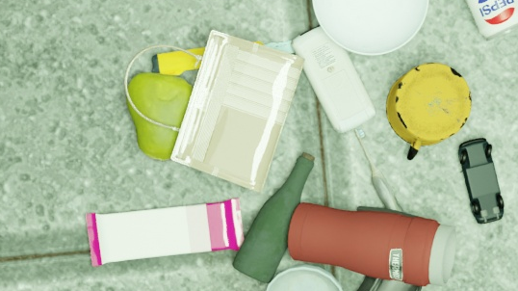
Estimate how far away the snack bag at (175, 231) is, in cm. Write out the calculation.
Opposite edges: (88, 240), (242, 222)
Real size across the line of sight ≈ 20.1 cm
Apparent size = sqrt((242 - 88)^2 + (240 - 222)^2) = 155 px
Focal length ≈ 880 px
Distance from the camera = focal length * real size / apparent size = 880 * 20.1 / 155 = 114.1 cm
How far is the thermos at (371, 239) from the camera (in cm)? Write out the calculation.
Opposite edges: (288, 227), (454, 258)
Real size across the line of sight ≈ 21.3 cm
Apparent size = sqrt((454 - 288)^2 + (258 - 227)^2) = 169 px
Distance from the camera = focal length * real size / apparent size = 880 * 21.3 / 169 = 110.9 cm
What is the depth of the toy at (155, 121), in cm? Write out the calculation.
Opposite edges: (159, 73), (159, 160)
Real size across the line of sight ≈ 11.0 cm
Apparent size = 160 - 73 = 87 px
Distance from the camera = focal length * real size / apparent size = 880 * 11.0 / 87 = 111.3 cm
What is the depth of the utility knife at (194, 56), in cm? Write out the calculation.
Opposite edges: (152, 66), (293, 49)
Real size across the line of sight ≈ 18.3 cm
Apparent size = sqrt((293 - 152)^2 + (66 - 49)^2) = 142 px
Distance from the camera = focal length * real size / apparent size = 880 * 18.3 / 142 = 113.4 cm
